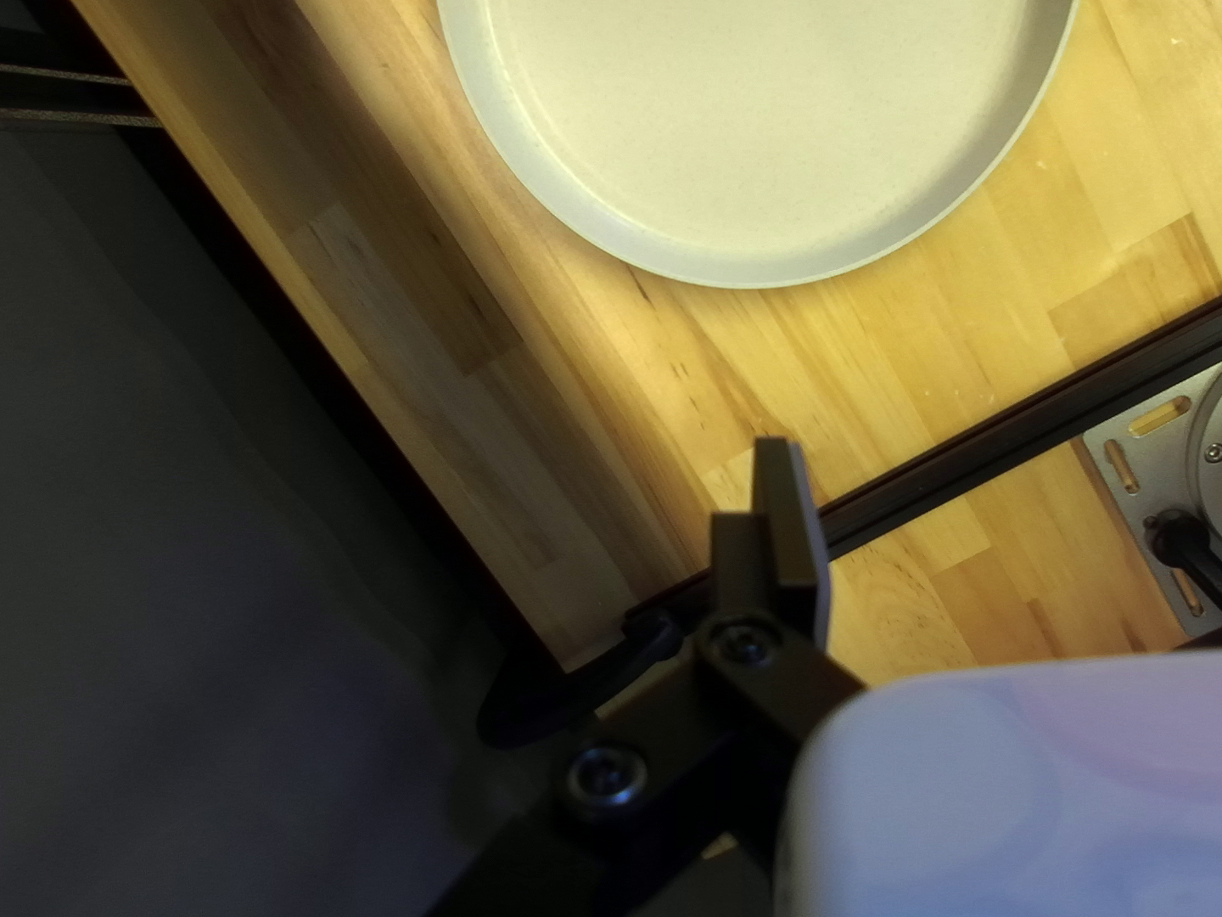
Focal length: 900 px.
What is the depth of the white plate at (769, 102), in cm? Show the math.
Physical span ~ 21.3 cm
Edge pixels: (494, 144), (1011, 144)
Span in the image = 1011 - 494 = 517 px
Depth = focal length * physical span / span in the image = 900 * 21.3 / 517 = 37.1 cm
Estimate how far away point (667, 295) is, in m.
0.411
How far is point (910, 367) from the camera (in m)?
0.415
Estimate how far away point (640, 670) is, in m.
0.459
